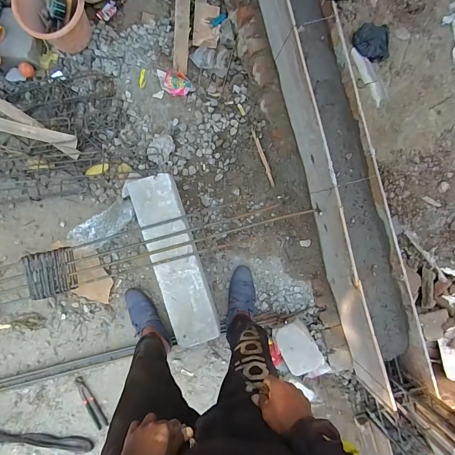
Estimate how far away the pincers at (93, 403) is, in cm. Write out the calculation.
Opposite edges: (77, 376), (105, 426)
True span ≈ 22.7 cm
Span in pixels = √((105 - 77)² + (426 - 376)²) = 57 px
Focal length ≈ 310 px
Depth = focal length × true span / span in pixels = 310 × 22.7 / 57 = 123.5 cm
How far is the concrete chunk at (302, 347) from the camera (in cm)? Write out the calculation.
Opposite edges: (286, 324), (309, 372)
True span ≈ 21.0 cm
Span in pixels = √((309 - 286)² + (372 - 324)²) = 53 px
Depth = focal length × true span / span in pixels = 310 × 21.0 / 53 = 122.8 cm
